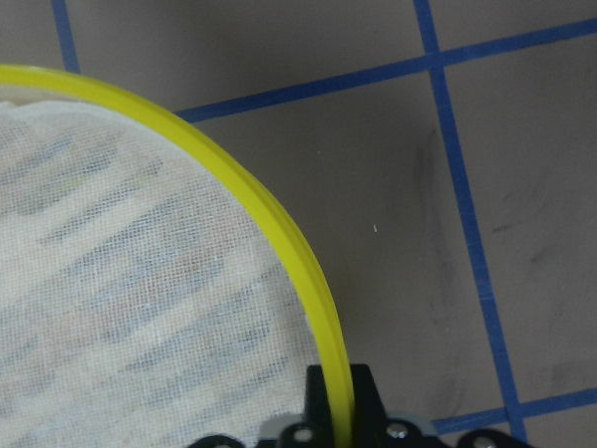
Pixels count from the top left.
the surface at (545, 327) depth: 0.297 m
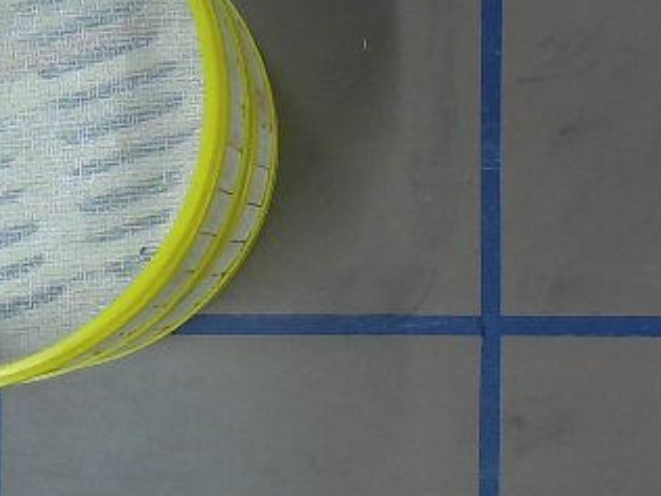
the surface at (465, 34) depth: 0.467 m
